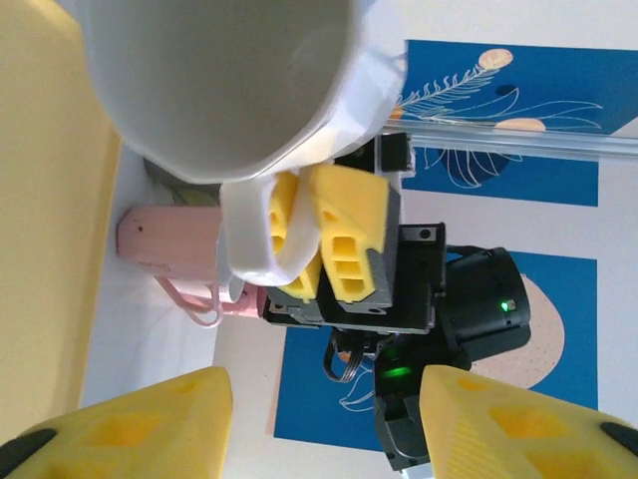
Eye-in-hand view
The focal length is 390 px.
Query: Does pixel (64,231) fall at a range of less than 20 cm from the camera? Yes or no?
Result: No
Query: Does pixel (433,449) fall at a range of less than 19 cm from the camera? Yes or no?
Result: Yes
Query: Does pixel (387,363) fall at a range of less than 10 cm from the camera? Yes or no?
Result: No
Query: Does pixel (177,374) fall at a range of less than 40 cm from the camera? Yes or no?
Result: No
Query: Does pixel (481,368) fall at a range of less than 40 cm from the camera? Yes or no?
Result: No
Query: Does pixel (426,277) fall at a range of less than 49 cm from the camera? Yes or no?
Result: Yes
